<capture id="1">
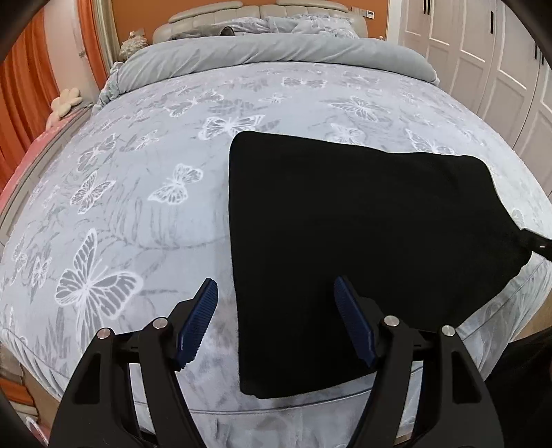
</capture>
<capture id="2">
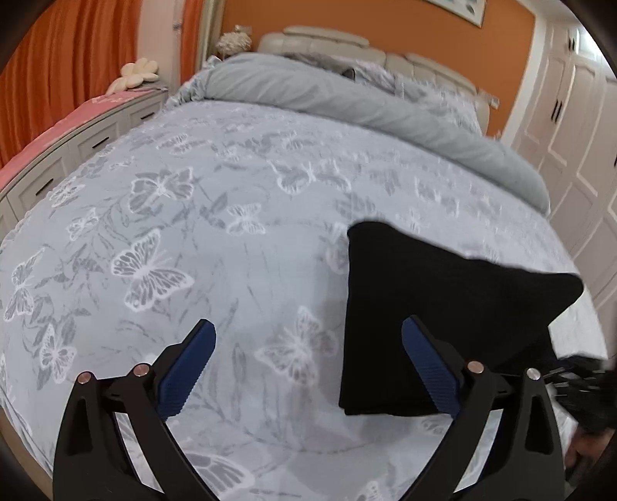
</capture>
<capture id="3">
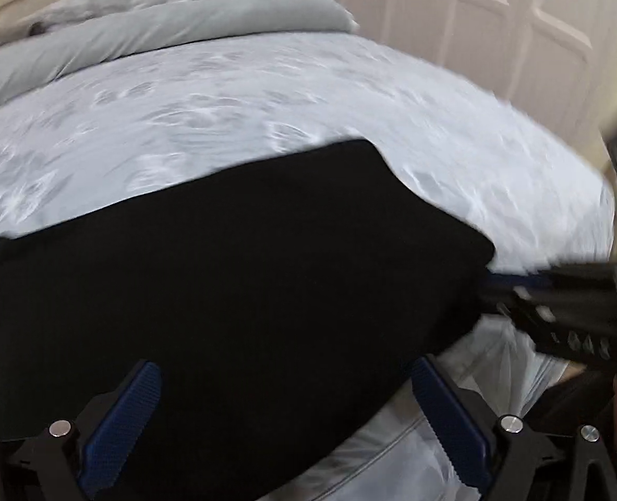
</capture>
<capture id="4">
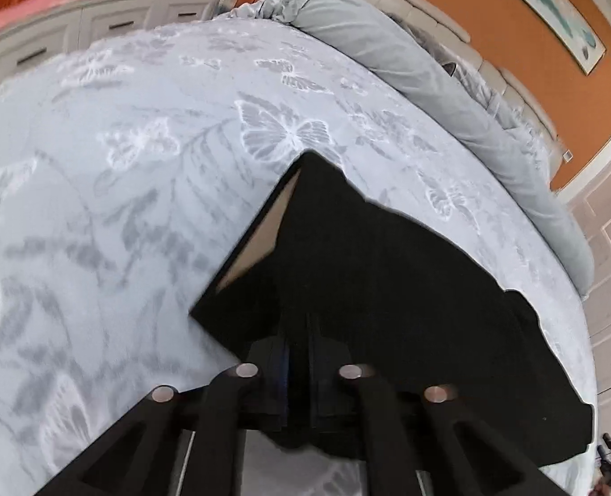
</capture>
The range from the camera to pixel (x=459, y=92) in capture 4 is 0.703 metres.
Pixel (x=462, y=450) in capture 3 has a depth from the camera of 0.066 metres.
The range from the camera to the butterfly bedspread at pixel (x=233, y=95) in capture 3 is 0.443 metres.
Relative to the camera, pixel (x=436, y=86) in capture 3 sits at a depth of 0.614 metres.
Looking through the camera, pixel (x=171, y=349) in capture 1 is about 0.061 metres away.
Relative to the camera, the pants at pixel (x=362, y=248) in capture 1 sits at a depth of 0.144 metres.
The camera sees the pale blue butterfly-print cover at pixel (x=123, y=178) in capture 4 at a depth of 0.159 metres.
